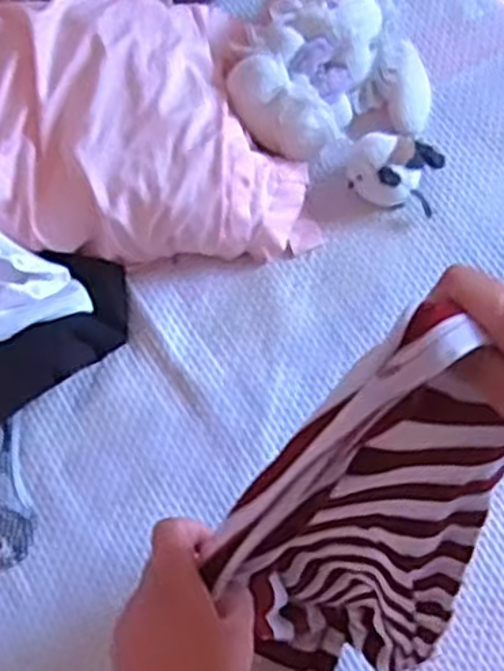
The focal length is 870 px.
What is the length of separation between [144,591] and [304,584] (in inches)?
5.41

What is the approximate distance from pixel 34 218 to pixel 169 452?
0.974 ft

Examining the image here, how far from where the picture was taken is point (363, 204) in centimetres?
100.4

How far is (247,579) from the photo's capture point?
1.729ft

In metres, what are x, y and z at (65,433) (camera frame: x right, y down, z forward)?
(-0.201, 0.107, 0.953)

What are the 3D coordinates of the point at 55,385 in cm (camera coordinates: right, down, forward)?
(-21.5, 5.4, 96.3)

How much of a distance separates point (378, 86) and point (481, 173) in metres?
0.16

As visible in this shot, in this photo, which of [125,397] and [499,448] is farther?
[125,397]

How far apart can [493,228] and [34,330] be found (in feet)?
1.73

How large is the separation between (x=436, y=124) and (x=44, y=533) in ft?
2.13

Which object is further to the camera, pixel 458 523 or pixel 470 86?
pixel 470 86

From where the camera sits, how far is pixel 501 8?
3.613 feet

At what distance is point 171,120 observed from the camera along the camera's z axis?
0.95m

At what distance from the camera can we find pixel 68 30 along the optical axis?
97.3 centimetres

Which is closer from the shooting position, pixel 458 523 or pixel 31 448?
pixel 458 523

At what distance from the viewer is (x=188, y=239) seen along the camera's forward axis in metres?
0.95

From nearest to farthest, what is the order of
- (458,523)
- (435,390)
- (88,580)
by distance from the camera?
(435,390)
(458,523)
(88,580)

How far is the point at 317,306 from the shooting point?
975 mm

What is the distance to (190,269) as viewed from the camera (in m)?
1.01

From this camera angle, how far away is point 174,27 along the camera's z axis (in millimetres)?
994

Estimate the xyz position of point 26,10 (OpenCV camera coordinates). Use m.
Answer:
(-0.248, -0.360, 0.974)

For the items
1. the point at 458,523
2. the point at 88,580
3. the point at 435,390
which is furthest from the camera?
the point at 88,580

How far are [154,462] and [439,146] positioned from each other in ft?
1.62
